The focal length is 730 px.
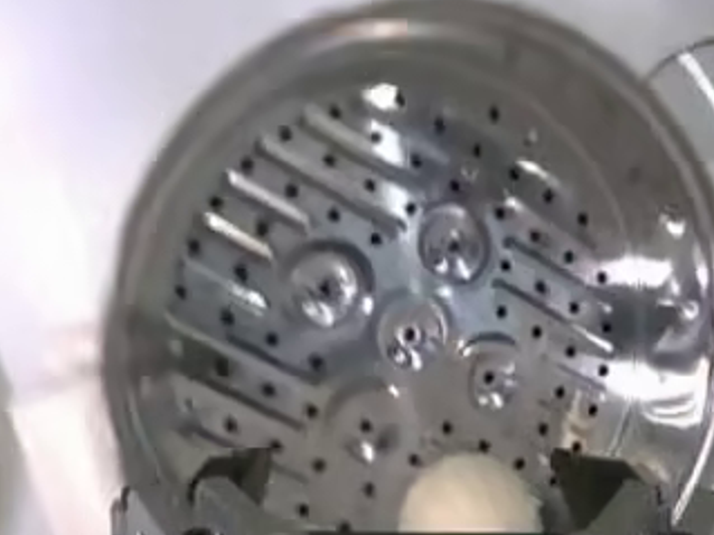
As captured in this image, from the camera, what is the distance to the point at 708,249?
1.180 feet

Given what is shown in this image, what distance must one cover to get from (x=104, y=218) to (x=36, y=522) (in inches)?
7.83

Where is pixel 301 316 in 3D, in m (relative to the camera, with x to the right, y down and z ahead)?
(-0.027, 0.025, 0.366)

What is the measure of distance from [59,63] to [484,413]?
13.49 inches

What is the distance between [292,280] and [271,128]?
7.5cm

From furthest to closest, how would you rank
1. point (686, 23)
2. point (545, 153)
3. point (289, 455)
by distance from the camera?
point (686, 23)
point (545, 153)
point (289, 455)

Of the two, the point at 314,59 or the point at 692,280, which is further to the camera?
the point at 692,280

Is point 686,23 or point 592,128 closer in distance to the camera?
point 592,128

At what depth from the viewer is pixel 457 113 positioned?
389 mm

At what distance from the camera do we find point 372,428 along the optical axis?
1.233 ft

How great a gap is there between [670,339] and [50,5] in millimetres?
427

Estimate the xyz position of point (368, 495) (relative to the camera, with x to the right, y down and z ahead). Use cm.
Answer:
(0.6, 11.8, 37.5)

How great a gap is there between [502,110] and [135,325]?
8.65 inches

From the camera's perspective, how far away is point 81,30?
0.48 meters

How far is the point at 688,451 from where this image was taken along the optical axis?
357 millimetres

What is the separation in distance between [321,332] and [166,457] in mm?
95

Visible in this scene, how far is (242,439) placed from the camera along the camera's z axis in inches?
14.18

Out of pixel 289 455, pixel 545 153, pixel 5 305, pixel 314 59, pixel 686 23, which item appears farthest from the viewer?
pixel 686 23

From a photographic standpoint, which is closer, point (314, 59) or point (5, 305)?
point (314, 59)

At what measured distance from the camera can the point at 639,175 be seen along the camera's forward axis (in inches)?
15.17

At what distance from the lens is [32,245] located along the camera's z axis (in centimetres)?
46.9

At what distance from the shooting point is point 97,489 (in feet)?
1.56

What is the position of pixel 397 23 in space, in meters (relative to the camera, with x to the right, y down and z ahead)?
(0.017, -0.103, 0.314)
